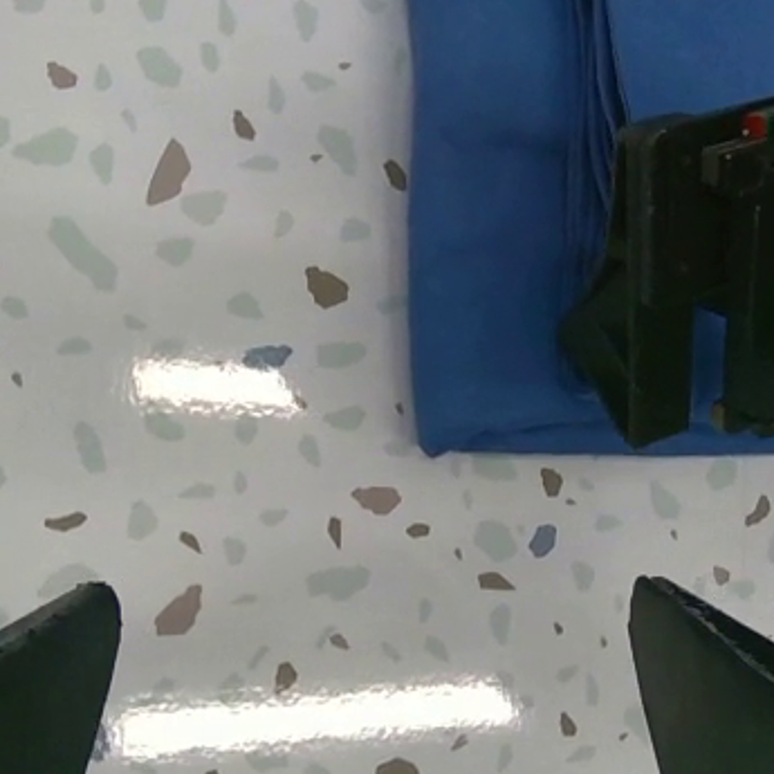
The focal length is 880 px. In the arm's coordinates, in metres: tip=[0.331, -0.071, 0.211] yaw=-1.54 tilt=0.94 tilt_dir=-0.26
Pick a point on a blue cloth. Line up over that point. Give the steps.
Blue cloth: at (570, 21)
Where the gripper would land: (207, 529)
Gap right in the picture ≈ 0.131 m
Gap up in the picture ≈ 0.199 m
Picture right, in the arm's axes = (cos(yaw), sin(yaw)) = (cos(-1.54), sin(-1.54)) = (0.031, -1.000)
Picture up, in the arm's axes = (-sin(yaw), cos(yaw)) = (1.000, 0.031)
Move = gap right × picture right + gap up × picture up = 0.131 × (0.031, -1.000) + 0.199 × (1.000, 0.031) = (0.203, -0.125) m
Target = tip + move = (0.331, -0.071) + (0.203, -0.125) = (0.534, -0.196) m
Length of the move = √(0.203² + (-0.125)²) = 0.238 m
Already lined up (within 0.02 m)? 0.238 ≥ 0.02, so no
